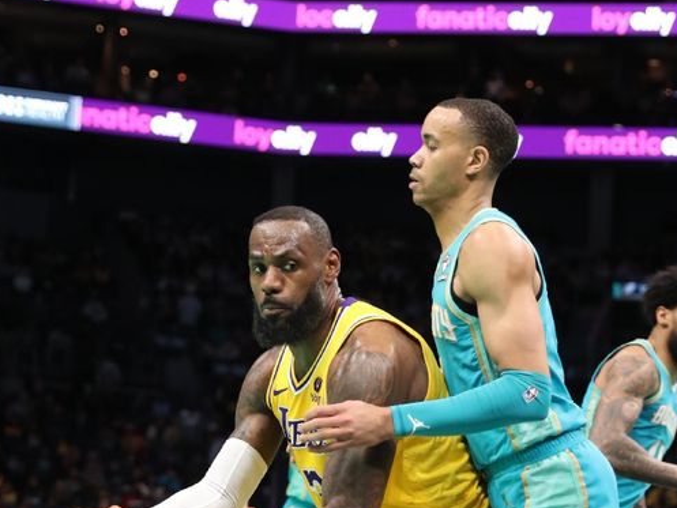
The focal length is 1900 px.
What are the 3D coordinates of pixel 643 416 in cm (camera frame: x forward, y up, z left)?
(872, -75, -140)

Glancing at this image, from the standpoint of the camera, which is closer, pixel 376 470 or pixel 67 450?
pixel 376 470

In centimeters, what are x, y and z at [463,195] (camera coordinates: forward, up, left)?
(666, 21, -44)

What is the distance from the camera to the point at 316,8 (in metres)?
37.4

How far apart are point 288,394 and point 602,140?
29.1 m

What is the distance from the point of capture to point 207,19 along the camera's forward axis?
36.8 m

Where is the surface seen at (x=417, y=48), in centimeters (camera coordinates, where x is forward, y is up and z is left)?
(3961, 431, -165)

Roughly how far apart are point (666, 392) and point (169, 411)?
22.3m

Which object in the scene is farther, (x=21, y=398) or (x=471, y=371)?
(x=21, y=398)

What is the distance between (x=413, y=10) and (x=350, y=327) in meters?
31.0

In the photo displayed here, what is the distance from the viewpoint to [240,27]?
38.2 metres

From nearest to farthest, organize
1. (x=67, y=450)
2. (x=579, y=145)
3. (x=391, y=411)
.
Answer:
(x=391, y=411) → (x=67, y=450) → (x=579, y=145)

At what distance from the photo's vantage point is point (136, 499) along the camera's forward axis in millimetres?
25449

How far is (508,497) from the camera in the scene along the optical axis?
6.50m

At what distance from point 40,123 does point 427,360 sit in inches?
1150

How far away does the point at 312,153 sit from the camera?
121 feet

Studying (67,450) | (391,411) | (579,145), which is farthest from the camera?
(579,145)

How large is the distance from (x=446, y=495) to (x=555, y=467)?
387 mm

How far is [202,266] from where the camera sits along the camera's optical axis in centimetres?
3481

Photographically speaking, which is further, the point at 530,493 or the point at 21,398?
the point at 21,398

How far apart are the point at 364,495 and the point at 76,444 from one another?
23.6 metres

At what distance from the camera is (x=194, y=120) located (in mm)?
36544

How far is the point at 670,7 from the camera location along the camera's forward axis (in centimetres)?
3524
